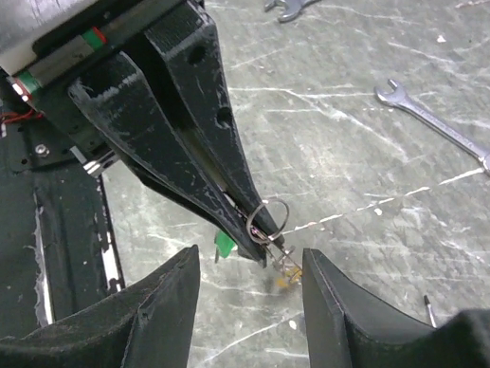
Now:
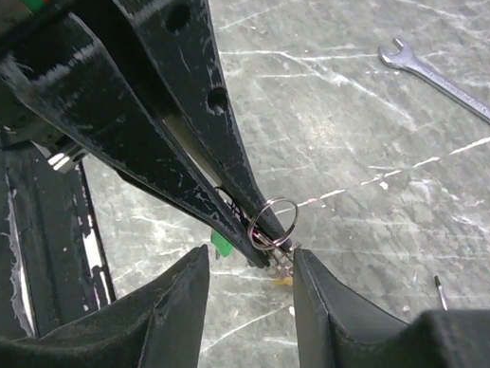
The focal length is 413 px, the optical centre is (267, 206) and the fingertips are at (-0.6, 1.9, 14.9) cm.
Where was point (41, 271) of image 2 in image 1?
[62, 282]
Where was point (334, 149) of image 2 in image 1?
[333, 177]
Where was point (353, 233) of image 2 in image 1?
[350, 254]
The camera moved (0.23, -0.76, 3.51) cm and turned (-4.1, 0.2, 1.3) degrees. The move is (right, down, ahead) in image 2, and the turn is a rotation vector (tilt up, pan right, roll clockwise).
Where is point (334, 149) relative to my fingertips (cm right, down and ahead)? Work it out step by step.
In image 1: (333, 177)
Lens distortion: small
With the camera's turn undone = (333, 177) rotated by (4.1, -0.2, -1.3) degrees = (331, 146)
Disparity in x = 331 - 334 = -3 px, too small to triangulate
Depth by eye ≈ 39.1 cm
Right of the camera = (x - centre x) · depth / focal length = (334 - 267) · 39.1 / 413 = 6.3 cm
Down from the camera = (y - centre y) · depth / focal length = (149 - 206) · 39.1 / 413 = -5.4 cm
From the fingertips = (right, down, depth) - fingertips = (6.3, -5.4, 39.1) - (-0.6, 1.9, 14.9) = (6.9, -7.3, 24.2) cm
Between the fingers? no
